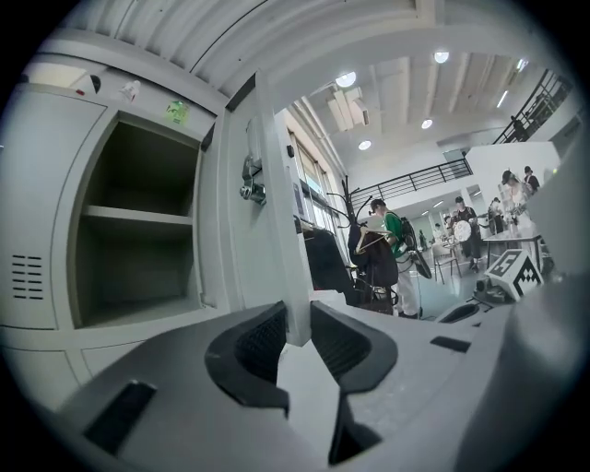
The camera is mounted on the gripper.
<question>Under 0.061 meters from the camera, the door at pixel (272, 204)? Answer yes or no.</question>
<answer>No.</answer>
